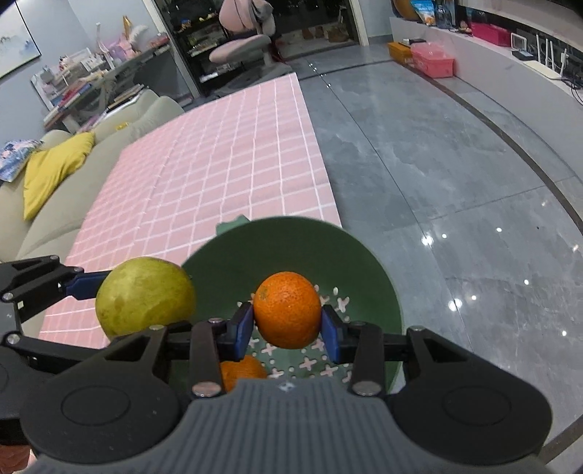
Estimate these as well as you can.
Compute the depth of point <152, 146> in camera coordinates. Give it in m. About 0.706m
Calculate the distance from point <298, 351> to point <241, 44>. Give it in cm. About 199.4cm
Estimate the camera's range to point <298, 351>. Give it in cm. About 24.1cm
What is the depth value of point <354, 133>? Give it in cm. About 114.0cm
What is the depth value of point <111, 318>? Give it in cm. About 13.0cm
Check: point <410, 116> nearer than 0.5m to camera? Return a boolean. False
